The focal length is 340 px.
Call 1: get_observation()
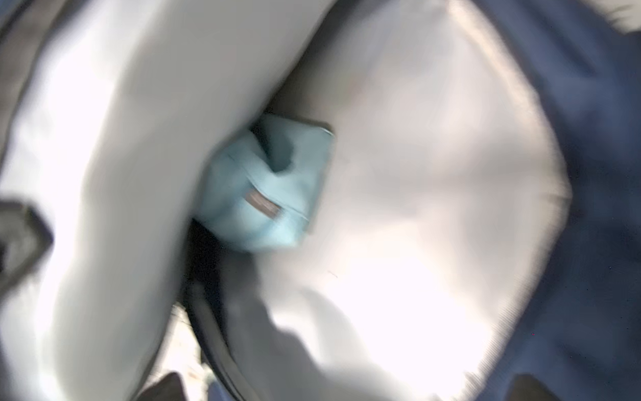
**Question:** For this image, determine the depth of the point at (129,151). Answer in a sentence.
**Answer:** The z-distance from the camera to the point at (129,151) is 11.5 centimeters.

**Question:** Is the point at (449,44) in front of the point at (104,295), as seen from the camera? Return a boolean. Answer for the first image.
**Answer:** False

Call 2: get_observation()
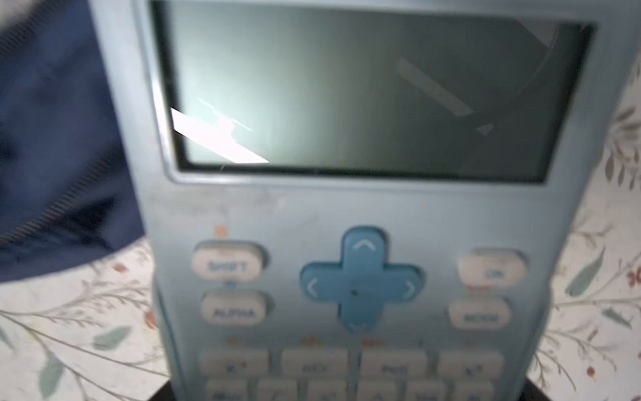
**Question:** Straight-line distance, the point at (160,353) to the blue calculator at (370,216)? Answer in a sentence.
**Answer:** The estimated distance from the blue calculator at (370,216) to the point at (160,353) is 19.5 centimeters.

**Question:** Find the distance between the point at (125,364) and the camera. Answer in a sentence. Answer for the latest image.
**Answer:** In camera coordinates, the point at (125,364) has a depth of 20.7 centimeters.

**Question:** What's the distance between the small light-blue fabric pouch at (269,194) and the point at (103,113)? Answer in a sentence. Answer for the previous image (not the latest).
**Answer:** The distance separating the small light-blue fabric pouch at (269,194) and the point at (103,113) is roughly 11.3 centimeters.

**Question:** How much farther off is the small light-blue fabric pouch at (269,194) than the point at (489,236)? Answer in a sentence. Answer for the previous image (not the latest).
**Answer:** The depth of the small light-blue fabric pouch at (269,194) minus the depth of the point at (489,236) comes out to 5.2 centimeters.

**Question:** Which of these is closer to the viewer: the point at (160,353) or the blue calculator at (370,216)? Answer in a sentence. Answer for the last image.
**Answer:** Comparing how far the point at (160,353) and the blue calculator at (370,216) are from the camera, the nearer is the blue calculator at (370,216).

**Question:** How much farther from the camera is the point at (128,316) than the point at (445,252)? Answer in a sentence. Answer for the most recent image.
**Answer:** The point at (128,316) is more remote from the camera than the point at (445,252) by 14.0 centimeters.

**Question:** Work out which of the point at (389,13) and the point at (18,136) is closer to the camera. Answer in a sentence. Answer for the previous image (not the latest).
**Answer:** In the comparison between the point at (389,13) and the point at (18,136), the closer to the camera is the point at (18,136).

